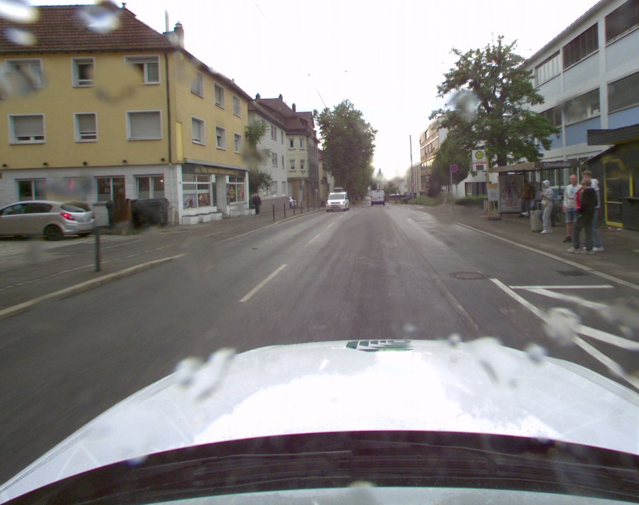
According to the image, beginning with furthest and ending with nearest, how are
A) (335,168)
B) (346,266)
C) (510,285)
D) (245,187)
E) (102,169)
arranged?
(335,168) > (245,187) > (102,169) > (346,266) > (510,285)

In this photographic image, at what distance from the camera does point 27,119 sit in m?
22.0

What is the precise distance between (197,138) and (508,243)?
19.1 m

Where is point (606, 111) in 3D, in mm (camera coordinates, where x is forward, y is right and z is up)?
(17176, 14259, 6768)

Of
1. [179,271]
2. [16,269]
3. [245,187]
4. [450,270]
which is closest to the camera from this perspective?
[450,270]

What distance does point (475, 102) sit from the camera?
846 inches

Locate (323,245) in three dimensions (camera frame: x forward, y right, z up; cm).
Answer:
(1182, 18, 22)

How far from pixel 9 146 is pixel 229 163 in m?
11.4

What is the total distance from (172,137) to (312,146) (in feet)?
163

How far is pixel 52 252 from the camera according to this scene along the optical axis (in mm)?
12770

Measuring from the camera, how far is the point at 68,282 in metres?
8.03

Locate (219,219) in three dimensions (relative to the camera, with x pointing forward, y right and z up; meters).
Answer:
(25.82, -6.08, 2.17)

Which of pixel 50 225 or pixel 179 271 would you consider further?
pixel 50 225

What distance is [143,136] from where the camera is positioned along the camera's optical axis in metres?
21.3

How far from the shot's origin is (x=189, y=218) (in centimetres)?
2199

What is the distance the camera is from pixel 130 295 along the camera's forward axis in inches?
283

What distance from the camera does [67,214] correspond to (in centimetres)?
1562

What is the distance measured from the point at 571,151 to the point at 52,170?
1119 inches

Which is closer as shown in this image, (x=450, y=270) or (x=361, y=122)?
(x=450, y=270)

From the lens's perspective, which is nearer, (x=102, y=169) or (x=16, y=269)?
(x=16, y=269)

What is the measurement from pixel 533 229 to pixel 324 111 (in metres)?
53.7

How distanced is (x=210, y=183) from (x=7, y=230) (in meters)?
11.5

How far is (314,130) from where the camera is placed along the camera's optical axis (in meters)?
72.5
